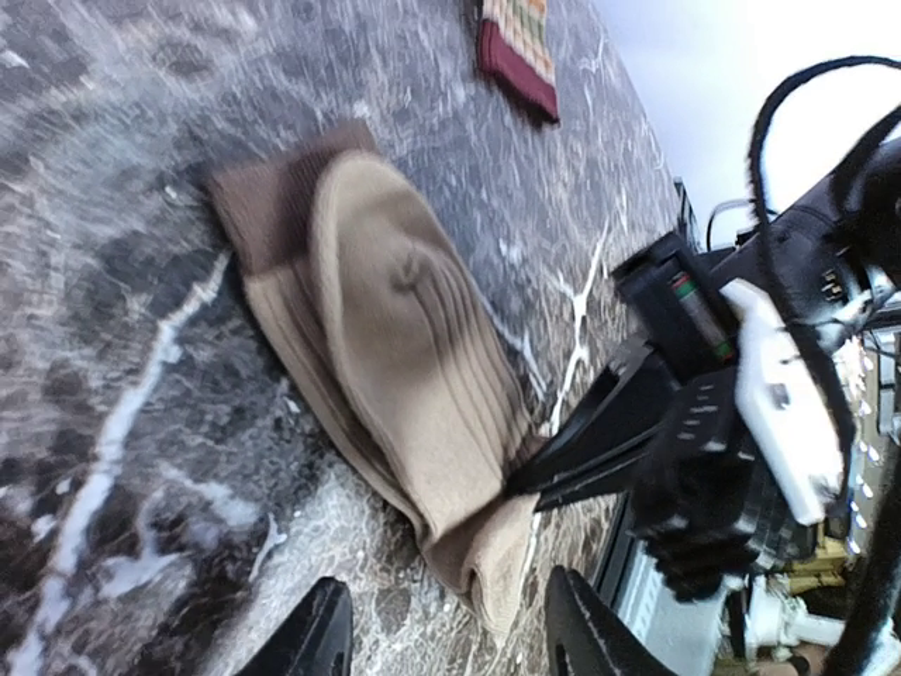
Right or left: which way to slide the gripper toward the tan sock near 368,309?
The answer is left.
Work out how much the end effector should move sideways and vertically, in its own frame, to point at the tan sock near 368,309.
The gripper should go 22 mm to the left and 37 mm up.
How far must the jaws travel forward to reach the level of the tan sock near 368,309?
The tan sock near 368,309 is 66 mm ahead.
